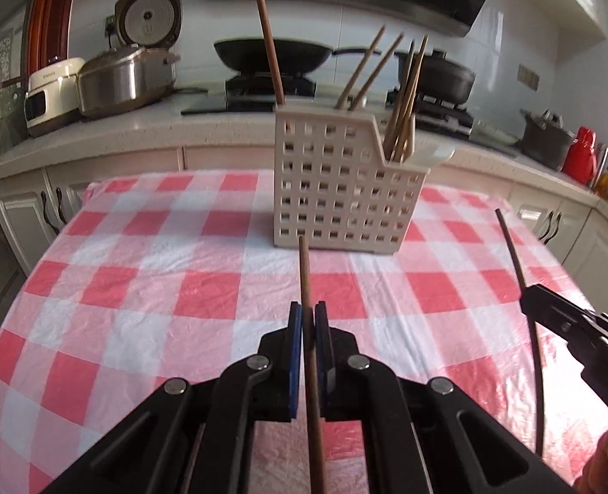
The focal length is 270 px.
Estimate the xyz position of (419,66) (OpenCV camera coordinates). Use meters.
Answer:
(0.130, -0.205, 0.234)

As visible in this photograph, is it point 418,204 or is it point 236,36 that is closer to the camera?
point 418,204

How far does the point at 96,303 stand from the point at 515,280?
19.09 inches

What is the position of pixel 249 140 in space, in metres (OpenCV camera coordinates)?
(-0.087, -0.168, 0.396)

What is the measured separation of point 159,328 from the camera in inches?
7.58

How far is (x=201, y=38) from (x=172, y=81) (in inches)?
9.09

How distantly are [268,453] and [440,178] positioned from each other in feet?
1.726

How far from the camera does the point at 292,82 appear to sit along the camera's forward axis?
21.35 inches

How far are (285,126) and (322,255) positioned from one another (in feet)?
0.452

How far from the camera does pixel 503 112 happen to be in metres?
0.902

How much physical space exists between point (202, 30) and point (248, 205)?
829mm

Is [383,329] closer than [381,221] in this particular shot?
Yes

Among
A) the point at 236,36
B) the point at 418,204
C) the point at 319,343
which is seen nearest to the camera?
the point at 319,343

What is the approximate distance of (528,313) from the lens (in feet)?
0.375

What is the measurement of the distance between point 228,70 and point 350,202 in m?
0.855

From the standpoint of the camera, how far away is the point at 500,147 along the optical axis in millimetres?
542

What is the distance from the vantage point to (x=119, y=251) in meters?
0.259

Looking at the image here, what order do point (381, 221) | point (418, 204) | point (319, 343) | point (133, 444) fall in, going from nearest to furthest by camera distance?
point (133, 444) < point (319, 343) < point (381, 221) < point (418, 204)

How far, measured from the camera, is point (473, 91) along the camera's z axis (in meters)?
0.855

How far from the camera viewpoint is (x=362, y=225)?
0.267 m

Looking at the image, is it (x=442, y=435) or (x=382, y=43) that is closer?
(x=442, y=435)

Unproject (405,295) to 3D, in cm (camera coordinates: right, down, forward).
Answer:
(9.9, 4.7, 24.6)

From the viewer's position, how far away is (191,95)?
0.708m
